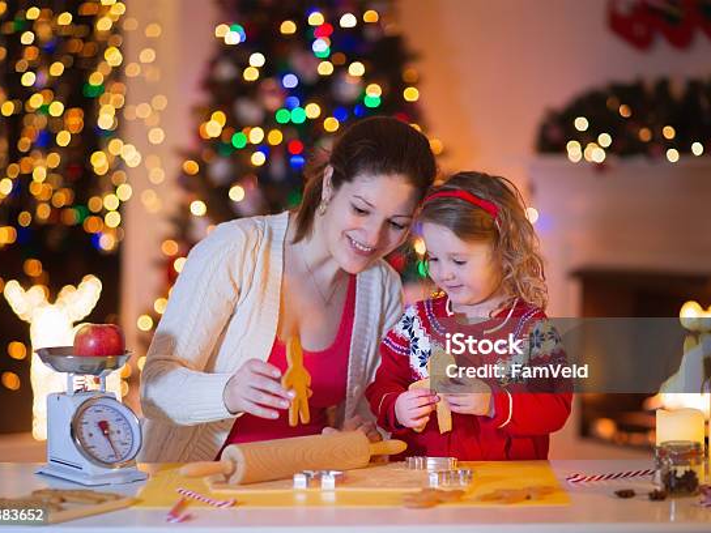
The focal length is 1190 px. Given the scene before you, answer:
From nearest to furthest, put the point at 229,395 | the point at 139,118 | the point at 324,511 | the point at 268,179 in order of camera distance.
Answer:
the point at 324,511 < the point at 229,395 < the point at 268,179 < the point at 139,118

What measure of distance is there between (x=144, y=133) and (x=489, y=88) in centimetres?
164

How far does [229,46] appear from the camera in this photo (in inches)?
181

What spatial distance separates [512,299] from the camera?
8.49ft

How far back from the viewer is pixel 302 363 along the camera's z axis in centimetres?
249

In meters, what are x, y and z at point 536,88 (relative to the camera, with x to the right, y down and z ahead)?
(0.86, -0.84, 5.60)

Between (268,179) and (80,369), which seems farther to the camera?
(268,179)

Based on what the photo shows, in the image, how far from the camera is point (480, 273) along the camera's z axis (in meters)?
2.54

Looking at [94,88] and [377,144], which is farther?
[94,88]

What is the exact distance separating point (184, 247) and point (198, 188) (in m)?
0.28

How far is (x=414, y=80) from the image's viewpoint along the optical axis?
4.64m

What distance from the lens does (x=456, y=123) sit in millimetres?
5659

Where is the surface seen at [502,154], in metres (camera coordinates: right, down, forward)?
(0.70, -0.53, 5.61)

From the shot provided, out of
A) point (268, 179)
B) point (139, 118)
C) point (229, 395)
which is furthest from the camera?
point (139, 118)

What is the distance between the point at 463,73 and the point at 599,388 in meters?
1.67

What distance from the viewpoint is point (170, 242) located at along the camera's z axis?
492 centimetres

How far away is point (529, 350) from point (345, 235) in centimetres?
46

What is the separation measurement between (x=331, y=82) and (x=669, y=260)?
1909 millimetres

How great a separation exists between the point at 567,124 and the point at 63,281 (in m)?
2.37

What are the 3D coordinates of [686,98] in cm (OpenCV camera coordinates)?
(146, -74, 521)

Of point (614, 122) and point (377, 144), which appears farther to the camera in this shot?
point (614, 122)

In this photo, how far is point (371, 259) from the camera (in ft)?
8.55

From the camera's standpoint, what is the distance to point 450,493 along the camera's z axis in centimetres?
203
